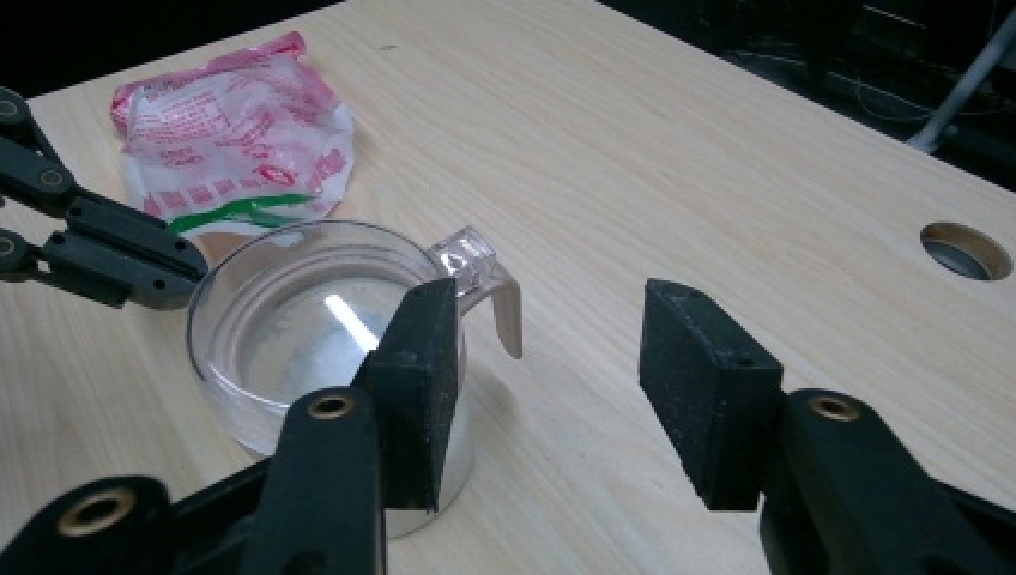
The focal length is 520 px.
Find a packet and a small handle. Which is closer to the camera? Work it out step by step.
Packet: at (233, 132), depth ≈ 33.4 cm
Small handle: at (485, 271), depth ≈ 17.7 cm
Depths: 17.7 < 33.4
Closer to the camera: small handle
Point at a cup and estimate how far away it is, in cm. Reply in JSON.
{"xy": [298, 324], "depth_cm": 17.9}
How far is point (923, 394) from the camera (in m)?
0.260
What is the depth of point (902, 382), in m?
0.264
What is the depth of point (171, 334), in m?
0.273
